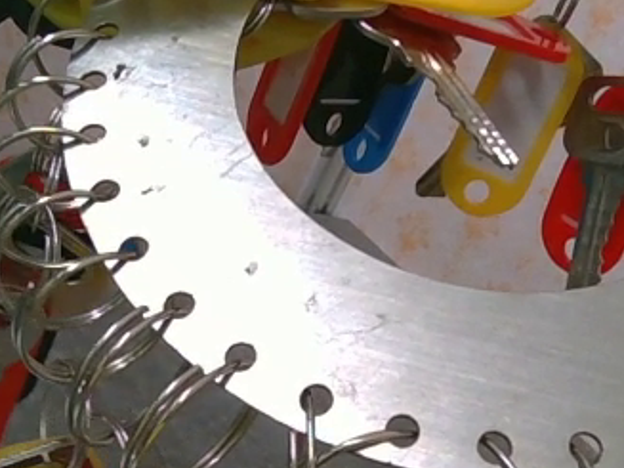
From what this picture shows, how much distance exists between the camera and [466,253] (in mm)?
804

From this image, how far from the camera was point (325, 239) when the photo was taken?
0.349 feet

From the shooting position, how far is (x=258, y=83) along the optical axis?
0.526 ft

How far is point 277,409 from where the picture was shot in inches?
3.69

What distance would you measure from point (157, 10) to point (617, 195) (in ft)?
0.319

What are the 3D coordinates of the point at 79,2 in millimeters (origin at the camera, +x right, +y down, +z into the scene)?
(-43, -42, 145)

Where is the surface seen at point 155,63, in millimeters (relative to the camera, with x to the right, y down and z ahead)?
(-25, -28, 126)

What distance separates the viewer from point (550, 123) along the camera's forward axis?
15.7 cm

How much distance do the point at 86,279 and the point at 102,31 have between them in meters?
0.046

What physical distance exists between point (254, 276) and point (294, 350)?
0.041 feet

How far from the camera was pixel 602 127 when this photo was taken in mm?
152

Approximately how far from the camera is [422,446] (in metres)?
0.090

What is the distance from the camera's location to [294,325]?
100 mm

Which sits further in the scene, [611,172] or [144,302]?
[611,172]

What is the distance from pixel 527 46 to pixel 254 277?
0.260ft

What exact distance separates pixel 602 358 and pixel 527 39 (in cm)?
7.5

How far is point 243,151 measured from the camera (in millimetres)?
115

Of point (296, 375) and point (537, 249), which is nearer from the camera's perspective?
point (296, 375)

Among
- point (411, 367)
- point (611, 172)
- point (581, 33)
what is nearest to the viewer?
point (411, 367)

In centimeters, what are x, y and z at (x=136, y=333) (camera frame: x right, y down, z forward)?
(-2.3, 1.3, 10.2)

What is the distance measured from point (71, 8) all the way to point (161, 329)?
0.075m

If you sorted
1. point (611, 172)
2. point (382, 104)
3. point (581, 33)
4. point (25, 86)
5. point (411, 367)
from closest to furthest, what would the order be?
1. point (411, 367)
2. point (25, 86)
3. point (611, 172)
4. point (382, 104)
5. point (581, 33)

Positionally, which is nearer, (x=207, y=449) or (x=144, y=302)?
(x=144, y=302)
